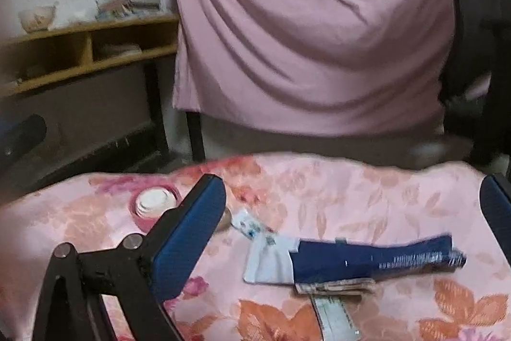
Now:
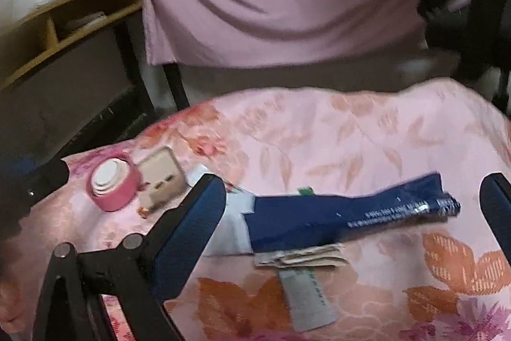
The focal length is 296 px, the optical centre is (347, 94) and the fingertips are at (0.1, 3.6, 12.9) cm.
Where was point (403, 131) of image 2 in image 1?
[422, 203]
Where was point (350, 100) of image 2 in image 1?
[379, 174]
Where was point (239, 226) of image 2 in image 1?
[284, 261]
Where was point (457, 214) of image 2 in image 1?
[463, 265]
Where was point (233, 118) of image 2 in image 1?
[275, 175]
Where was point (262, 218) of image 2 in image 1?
[305, 257]
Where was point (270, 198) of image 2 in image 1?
[311, 243]
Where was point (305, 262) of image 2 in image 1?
[337, 293]
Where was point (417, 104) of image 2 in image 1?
[435, 181]
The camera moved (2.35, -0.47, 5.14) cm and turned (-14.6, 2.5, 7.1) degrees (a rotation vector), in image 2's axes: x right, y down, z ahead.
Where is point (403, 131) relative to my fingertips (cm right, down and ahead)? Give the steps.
Same point in image 1: (422, 203)
Lens distortion: too large to triangulate
Depth by eye ≈ 23.7 cm
Right of the camera = (x − centre x) × depth ÷ focal length = (403 − 347) × 23.7 ÷ 296 = 4.5 cm
Down from the camera = (y − centre y) × depth ÷ focal length = (131 − 94) × 23.7 ÷ 296 = 3.0 cm
From the fingertips = (right, down, depth) − fingertips = (4.5, 3.0, 23.7) − (0.1, 3.6, 12.9) = (4.4, -0.6, 10.8) cm
Is that point where the fingertips would close? no
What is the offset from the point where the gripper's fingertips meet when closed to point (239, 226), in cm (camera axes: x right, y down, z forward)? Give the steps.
Same point in image 1: (284, 261)
Lens distortion: too large to triangulate
Depth by eye ≈ 15.5 cm
Right of the camera ≈ -6.4 cm
Down from the camera ≈ 7.8 cm
From the fingertips = (right, down, depth) − fingertips = (-6.4, 7.8, 15.5) − (0.1, 3.6, 12.9) = (-6.5, 4.2, 2.6) cm
Is that point where the fingertips would close? no
